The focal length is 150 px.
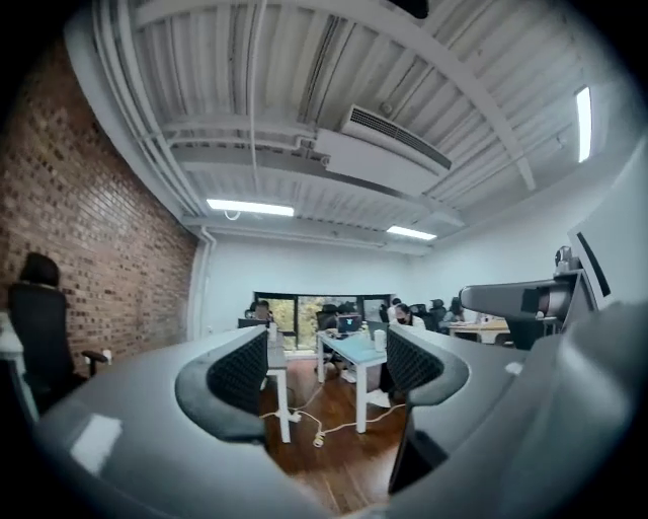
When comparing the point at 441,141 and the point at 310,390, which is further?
the point at 310,390

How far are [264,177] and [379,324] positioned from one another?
2437 mm

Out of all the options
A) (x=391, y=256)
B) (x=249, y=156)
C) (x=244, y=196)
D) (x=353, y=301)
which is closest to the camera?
(x=249, y=156)

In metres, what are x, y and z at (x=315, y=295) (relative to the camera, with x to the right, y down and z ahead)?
(-0.269, 0.917, 3.308)

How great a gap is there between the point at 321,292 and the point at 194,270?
2.730m

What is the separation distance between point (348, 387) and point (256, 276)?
8.334ft

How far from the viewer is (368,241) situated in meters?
3.030

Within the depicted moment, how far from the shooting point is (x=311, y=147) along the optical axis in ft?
5.198

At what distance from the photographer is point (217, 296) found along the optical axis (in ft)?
8.384

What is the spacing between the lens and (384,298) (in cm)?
390.8

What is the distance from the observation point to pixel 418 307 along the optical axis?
1.756 m

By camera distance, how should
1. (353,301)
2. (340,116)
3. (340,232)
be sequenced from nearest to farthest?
(340,116)
(340,232)
(353,301)

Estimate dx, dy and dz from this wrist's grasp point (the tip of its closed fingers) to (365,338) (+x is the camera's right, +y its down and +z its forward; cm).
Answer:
(45.1, 97.6, 159.5)

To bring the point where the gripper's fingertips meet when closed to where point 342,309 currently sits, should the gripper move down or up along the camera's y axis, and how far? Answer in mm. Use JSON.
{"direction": "down", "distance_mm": 808}

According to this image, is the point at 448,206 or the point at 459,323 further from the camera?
the point at 448,206

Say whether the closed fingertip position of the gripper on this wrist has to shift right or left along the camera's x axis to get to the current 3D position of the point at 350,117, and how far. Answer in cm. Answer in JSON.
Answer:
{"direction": "right", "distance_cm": 18.2}

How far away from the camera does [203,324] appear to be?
2.216 m

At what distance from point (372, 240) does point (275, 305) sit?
8.043ft

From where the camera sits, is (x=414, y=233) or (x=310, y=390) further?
(x=414, y=233)

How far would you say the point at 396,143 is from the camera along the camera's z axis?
1.181 metres

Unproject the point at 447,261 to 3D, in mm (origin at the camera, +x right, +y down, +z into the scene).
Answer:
(2851, 163, 3099)

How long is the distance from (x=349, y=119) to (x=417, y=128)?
885mm

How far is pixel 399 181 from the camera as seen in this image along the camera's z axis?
1.702 meters

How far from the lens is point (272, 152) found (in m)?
1.605

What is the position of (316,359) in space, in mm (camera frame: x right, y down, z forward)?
(-223, 2112, 2703)

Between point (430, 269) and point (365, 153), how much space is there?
3.489 metres

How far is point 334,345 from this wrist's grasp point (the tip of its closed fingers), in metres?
1.631
